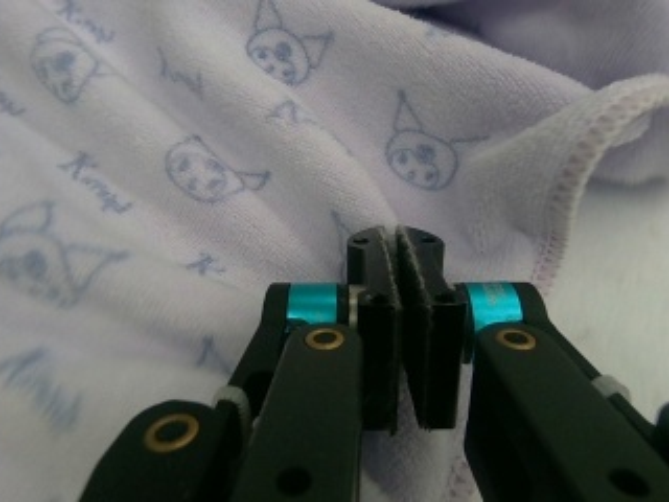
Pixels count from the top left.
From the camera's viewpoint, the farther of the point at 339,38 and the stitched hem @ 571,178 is the point at 339,38.
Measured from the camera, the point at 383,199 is 0.110 m away.
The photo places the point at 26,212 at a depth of 0.111 m.
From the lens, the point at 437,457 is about 0.084 m away.
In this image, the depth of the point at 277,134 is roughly 0.111 m.
